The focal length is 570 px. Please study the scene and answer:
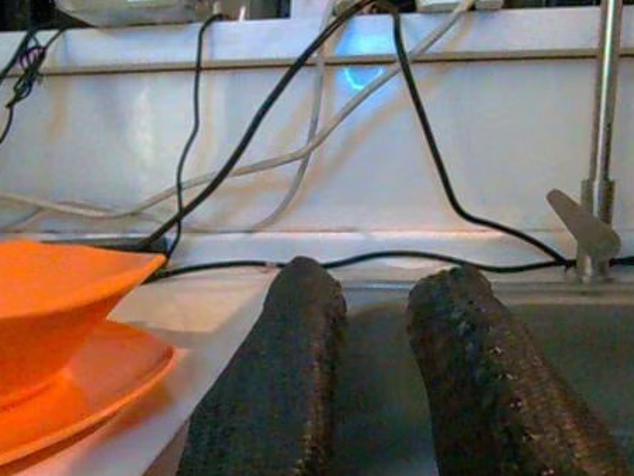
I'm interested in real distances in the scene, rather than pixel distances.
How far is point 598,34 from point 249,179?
335 millimetres

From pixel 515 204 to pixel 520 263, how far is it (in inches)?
2.21

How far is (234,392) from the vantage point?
0.067 m

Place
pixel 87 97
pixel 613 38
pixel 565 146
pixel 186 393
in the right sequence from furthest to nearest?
pixel 87 97
pixel 565 146
pixel 613 38
pixel 186 393

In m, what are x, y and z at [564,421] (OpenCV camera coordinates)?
(0.028, 0.021, 0.061)

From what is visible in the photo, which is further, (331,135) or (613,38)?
(331,135)

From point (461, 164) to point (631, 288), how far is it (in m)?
0.181

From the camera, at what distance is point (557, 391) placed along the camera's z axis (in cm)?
6.5

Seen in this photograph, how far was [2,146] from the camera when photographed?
59.0 cm

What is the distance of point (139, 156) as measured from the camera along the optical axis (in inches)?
22.22

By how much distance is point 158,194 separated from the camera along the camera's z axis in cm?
55.0

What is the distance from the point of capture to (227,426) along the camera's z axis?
6.3cm

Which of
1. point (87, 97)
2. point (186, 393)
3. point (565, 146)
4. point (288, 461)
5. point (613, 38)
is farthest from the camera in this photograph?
point (87, 97)

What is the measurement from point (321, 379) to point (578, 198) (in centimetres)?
50.6

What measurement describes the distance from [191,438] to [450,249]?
479mm

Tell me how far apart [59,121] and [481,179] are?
0.422 meters

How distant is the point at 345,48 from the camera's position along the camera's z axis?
0.503 metres

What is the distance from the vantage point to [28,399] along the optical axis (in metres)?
0.264

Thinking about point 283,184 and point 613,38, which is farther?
point 283,184

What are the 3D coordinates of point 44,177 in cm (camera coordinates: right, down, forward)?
(-28.0, -6.2, 58.7)

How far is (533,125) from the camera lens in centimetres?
50.2

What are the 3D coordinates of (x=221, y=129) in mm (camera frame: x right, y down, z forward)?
(-91, -104, 545)
